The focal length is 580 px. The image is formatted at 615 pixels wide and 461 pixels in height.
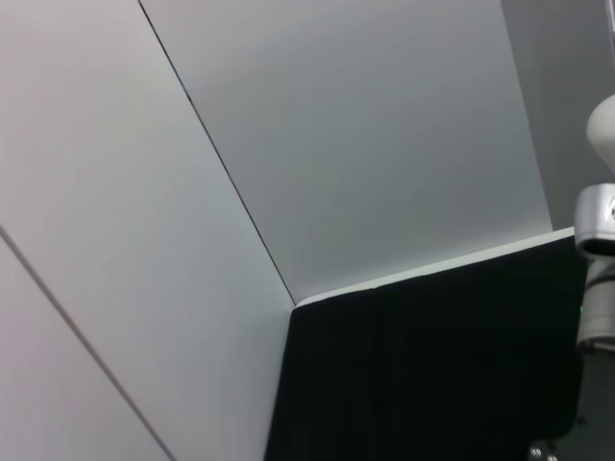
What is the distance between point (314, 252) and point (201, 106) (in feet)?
0.901

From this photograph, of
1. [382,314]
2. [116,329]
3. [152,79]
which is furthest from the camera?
[382,314]

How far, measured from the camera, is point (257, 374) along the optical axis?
737 mm

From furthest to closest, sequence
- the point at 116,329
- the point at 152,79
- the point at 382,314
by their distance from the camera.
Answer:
the point at 382,314, the point at 152,79, the point at 116,329

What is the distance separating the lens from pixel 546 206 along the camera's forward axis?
2.713 feet

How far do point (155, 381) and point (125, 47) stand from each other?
0.352 m

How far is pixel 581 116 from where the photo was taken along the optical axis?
2.506 feet

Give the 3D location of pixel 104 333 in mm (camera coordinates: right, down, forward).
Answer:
(-160, 82, 479)

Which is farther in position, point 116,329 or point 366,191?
point 366,191

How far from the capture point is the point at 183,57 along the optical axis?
0.724 metres

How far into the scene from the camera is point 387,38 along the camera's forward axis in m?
0.714

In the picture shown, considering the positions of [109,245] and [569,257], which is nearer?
[109,245]

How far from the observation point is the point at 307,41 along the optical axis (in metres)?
0.716

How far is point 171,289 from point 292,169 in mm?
287

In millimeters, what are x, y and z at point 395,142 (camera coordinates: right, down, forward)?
(126, -122, 786)

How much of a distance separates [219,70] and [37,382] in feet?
1.516

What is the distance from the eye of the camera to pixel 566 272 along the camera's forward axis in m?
0.753

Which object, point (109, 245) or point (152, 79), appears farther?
point (152, 79)

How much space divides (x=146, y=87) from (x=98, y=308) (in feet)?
0.935

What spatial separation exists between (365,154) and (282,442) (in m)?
0.386

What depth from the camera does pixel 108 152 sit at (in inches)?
21.71

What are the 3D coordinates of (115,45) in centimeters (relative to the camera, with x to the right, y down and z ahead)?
(-19.2, -19.5, 61.3)

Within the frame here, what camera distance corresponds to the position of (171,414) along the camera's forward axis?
54.1 centimetres
